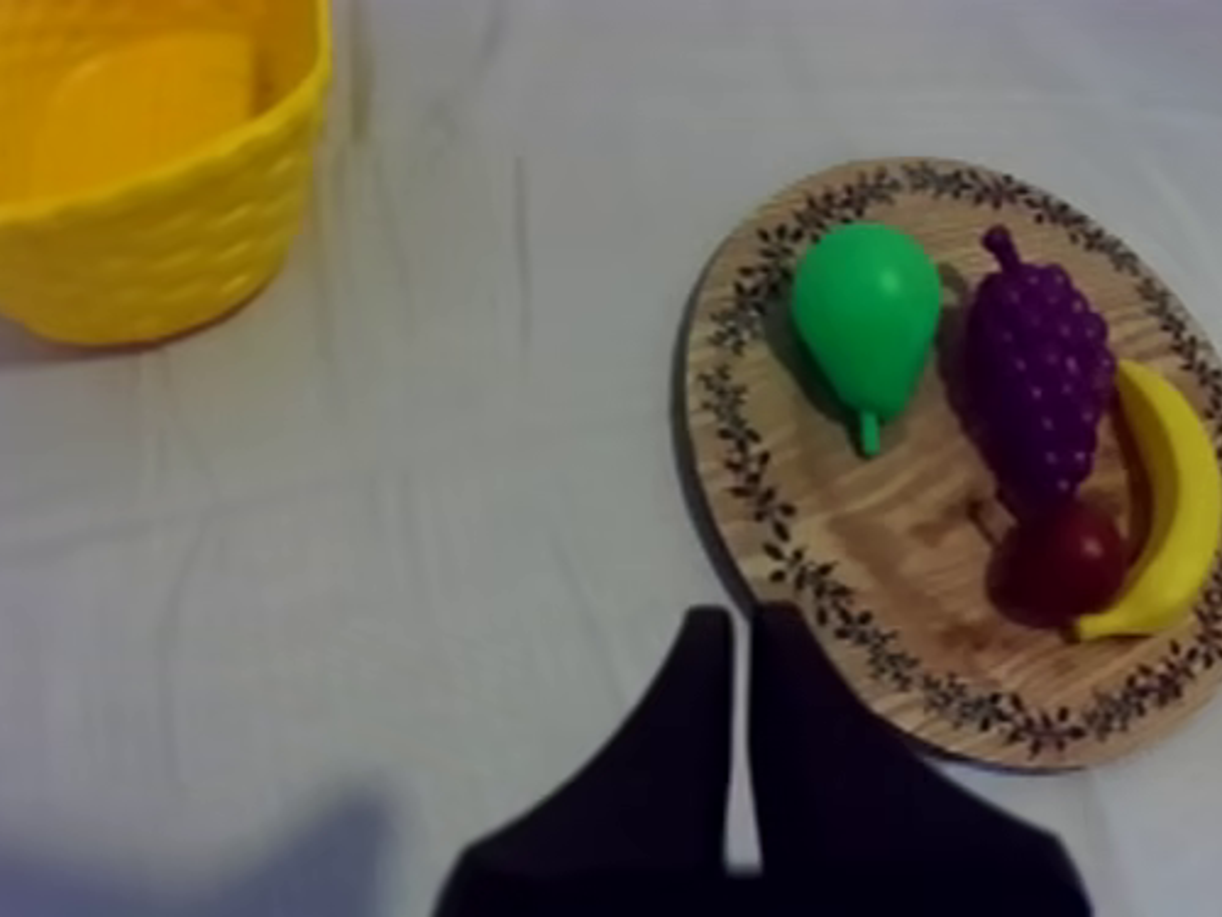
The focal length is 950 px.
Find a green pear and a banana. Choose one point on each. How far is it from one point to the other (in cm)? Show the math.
Green pear: at (866, 309), depth ~ 40.1 cm
Banana: at (1169, 502), depth ~ 42.8 cm
Gap across the image ~ 17.9 cm
Depth gap = 42.8 - 40.1 = 2.7 cm
Total distance = sqrt(gap across the image**2 + depth gap**2) = sqrt(17.9**2 + 2.7**2) = 18.1 cm
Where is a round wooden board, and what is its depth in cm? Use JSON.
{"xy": [878, 588], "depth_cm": 40.5}
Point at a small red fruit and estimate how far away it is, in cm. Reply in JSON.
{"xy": [1061, 561], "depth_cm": 39.0}
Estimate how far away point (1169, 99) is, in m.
0.647
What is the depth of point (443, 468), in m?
0.389
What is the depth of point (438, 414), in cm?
40.0
